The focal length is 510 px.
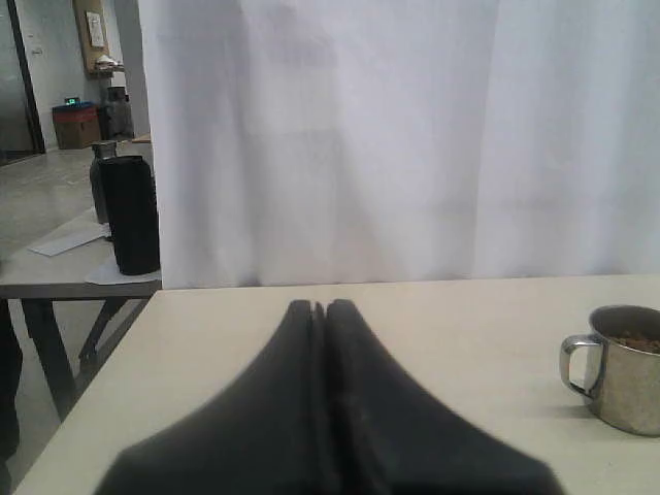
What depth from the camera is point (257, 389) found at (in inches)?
3.01

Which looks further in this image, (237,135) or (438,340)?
(237,135)

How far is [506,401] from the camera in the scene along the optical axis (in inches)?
18.19

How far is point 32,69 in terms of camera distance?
420.6 cm

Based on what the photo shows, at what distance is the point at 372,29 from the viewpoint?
2.035 ft

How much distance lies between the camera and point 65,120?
4399 mm

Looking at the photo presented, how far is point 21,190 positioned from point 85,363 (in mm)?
3295

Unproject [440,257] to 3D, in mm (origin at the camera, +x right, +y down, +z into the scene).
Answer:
(158, 46, 710)

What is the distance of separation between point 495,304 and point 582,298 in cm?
11.1

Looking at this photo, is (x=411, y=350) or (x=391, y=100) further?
(x=391, y=100)

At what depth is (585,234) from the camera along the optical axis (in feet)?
2.274

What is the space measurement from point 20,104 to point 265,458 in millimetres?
4905

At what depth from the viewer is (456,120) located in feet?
2.135

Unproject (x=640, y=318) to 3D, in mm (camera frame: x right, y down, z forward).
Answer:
(275, 82, 451)

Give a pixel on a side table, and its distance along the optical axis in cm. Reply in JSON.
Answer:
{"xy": [62, 272], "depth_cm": 84.0}

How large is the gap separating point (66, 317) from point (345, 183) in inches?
26.84

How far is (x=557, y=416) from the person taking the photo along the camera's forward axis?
1.448 ft

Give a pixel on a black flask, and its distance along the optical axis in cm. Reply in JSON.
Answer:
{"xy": [132, 211], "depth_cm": 78.1}

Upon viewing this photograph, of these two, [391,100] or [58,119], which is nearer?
[391,100]
